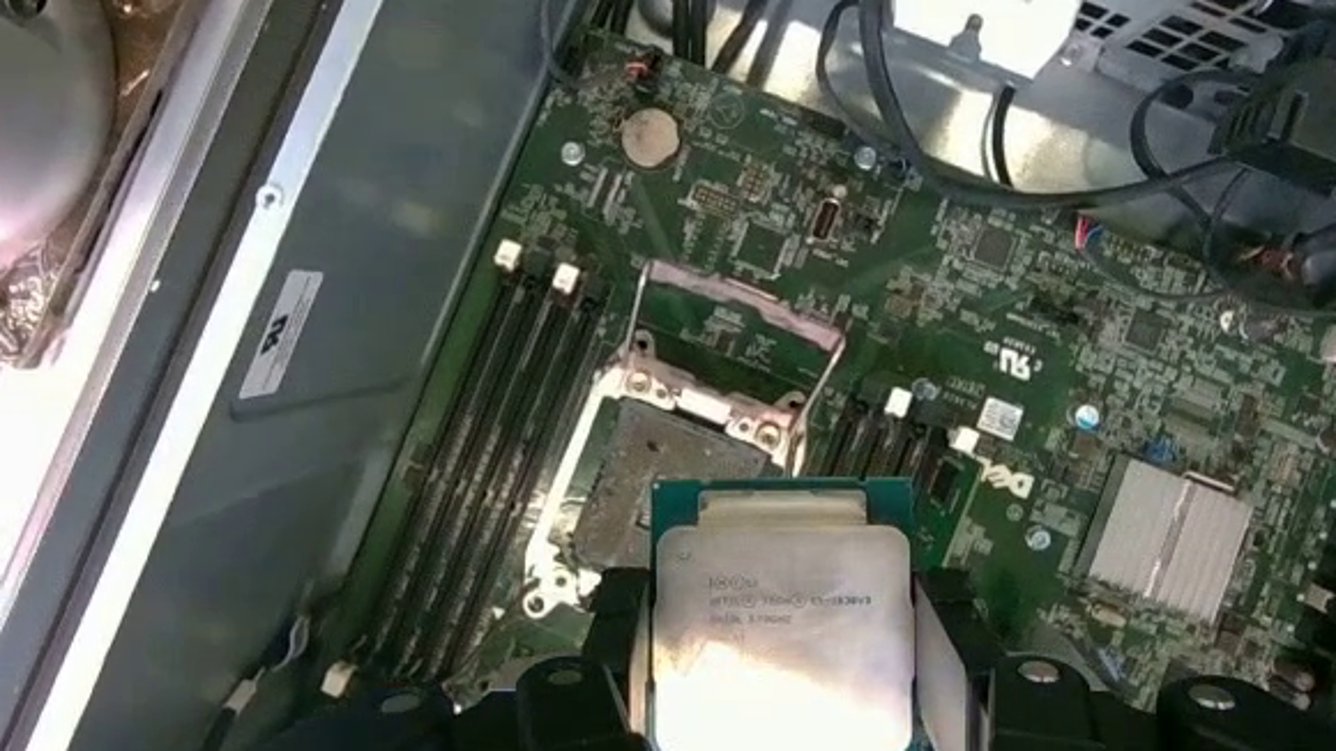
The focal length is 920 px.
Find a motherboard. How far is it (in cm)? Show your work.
Location: (719, 291)
Opposite edges: (448, 334), (1311, 664)
Span in pixels = sqrt((1311 - 448)^2 + (664 - 334)^2) = 924 px
Actual span ≈ 31.0 cm
Depth = focal length * actual span / span in pixels = 920 * 31.0 / 924 = 30.9 cm
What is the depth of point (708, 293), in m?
0.312
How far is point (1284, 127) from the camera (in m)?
0.240
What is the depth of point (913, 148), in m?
0.282
